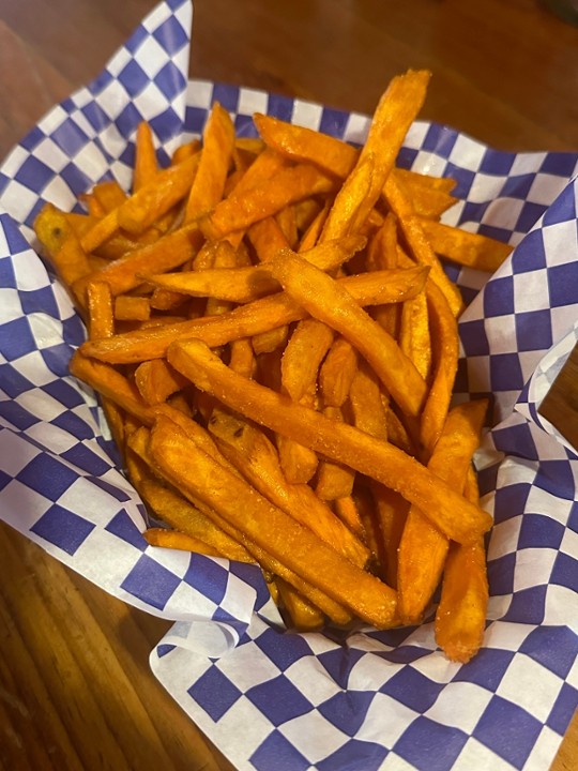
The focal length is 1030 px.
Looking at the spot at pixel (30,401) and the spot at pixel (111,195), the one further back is the spot at pixel (111,195).
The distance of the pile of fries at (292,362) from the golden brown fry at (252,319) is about 2.0 cm.
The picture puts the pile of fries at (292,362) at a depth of 28.2 cm.
